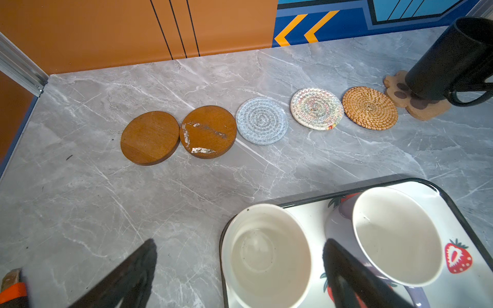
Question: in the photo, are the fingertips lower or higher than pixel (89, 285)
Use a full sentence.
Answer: In the photo, the fingertips appear higher than pixel (89, 285).

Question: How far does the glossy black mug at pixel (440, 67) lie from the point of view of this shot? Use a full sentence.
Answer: The camera is 11.6 inches from the glossy black mug at pixel (440, 67).

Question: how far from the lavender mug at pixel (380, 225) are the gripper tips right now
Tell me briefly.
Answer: 9.6 inches.

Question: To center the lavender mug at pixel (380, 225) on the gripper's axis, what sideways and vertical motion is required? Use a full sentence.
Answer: It's 7.7 inches to the right and 4.0 inches down in the gripper's frame.

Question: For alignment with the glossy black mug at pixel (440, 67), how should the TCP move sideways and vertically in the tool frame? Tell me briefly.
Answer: Move 13.6 inches to the right and 2.9 inches up.

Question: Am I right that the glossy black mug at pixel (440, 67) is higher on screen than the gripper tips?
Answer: Yes.

